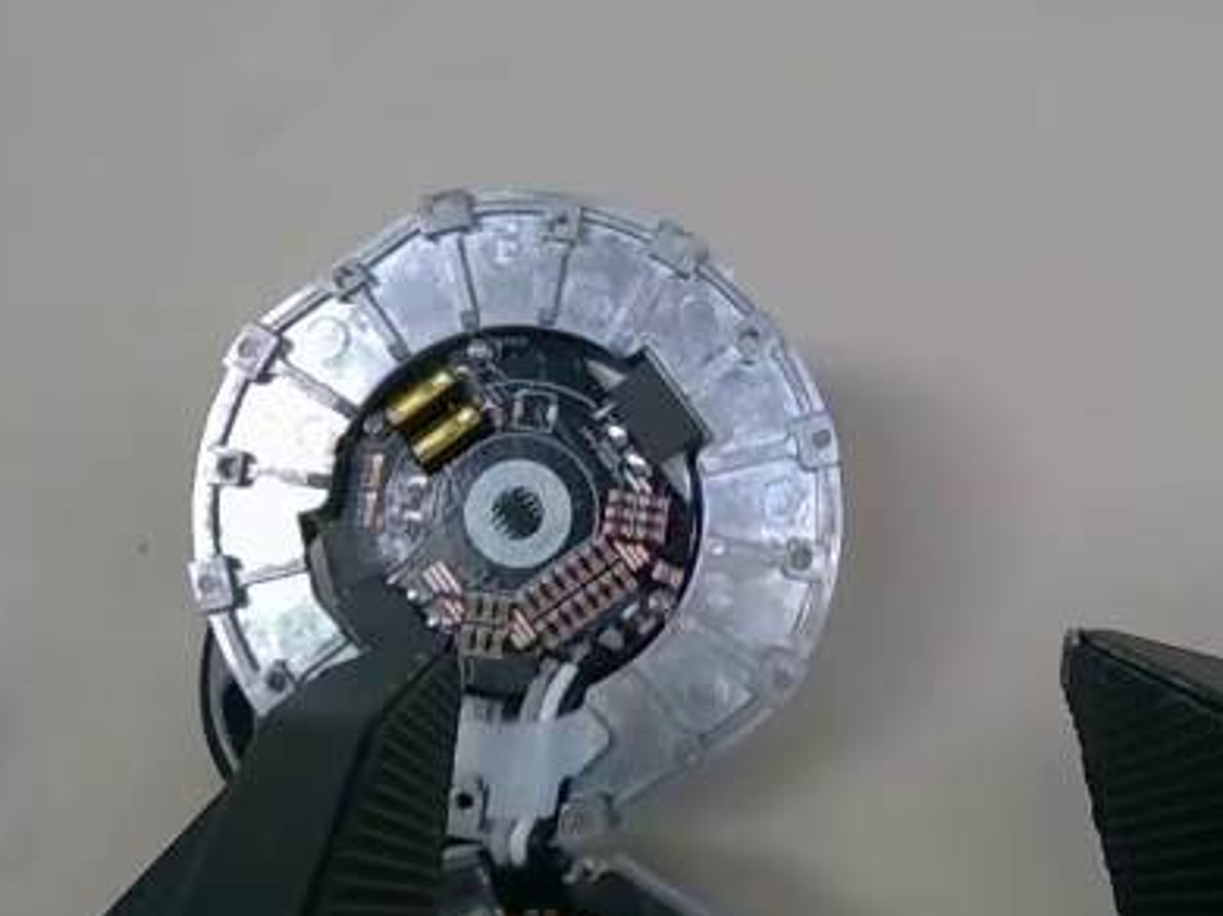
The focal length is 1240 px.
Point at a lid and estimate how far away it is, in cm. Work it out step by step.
Pixel: (525, 415)
Endpoints: (253, 701), (775, 331)
Apparent size = sqrt((775 - 253)**2 + (701 - 331)**2) = 640 px
Actual size ~ 8.6 cm
Distance = focal length * actual size / apparent size = 1240 * 8.6 / 640 = 16.7 cm
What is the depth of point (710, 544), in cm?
16.6
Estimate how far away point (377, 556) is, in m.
0.170
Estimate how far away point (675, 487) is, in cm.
16.8
